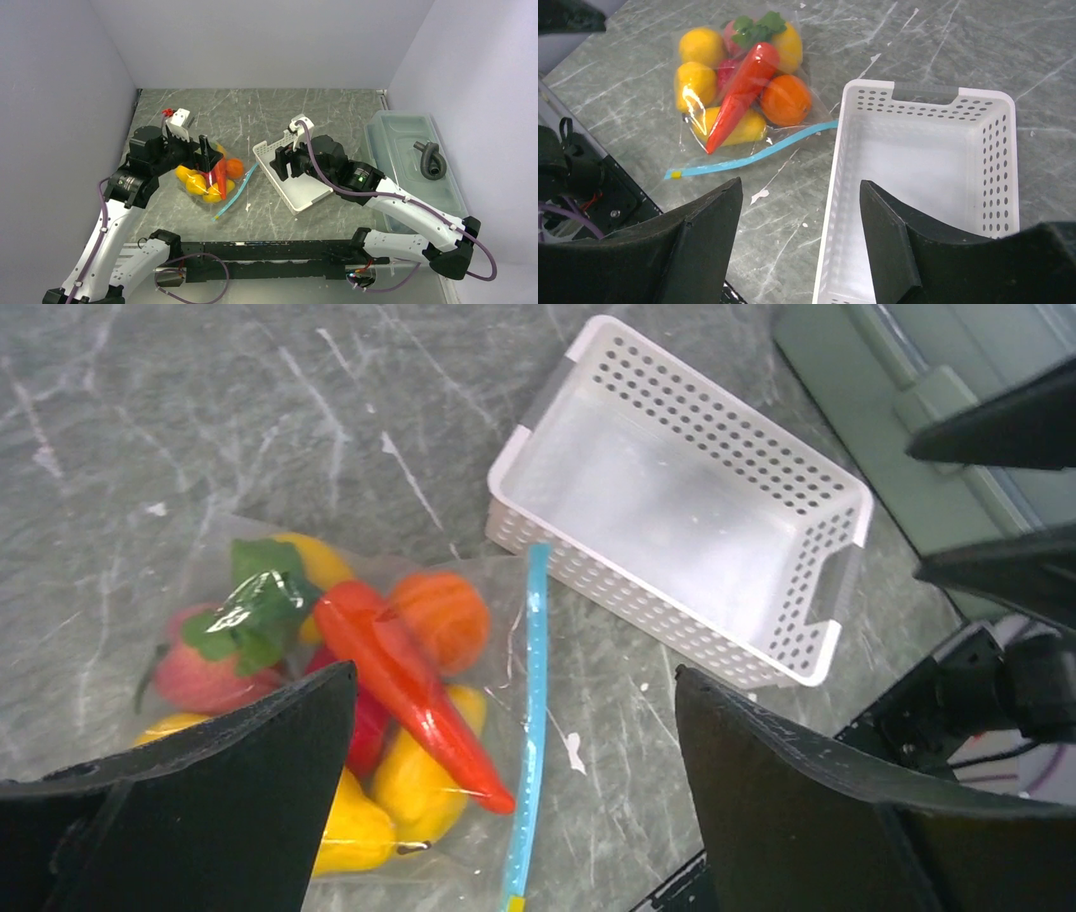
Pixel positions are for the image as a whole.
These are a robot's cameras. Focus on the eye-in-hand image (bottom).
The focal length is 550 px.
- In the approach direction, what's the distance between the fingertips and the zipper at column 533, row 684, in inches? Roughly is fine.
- 5in
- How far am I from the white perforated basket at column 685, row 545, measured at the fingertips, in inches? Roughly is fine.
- 16in
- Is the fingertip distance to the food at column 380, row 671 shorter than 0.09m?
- no
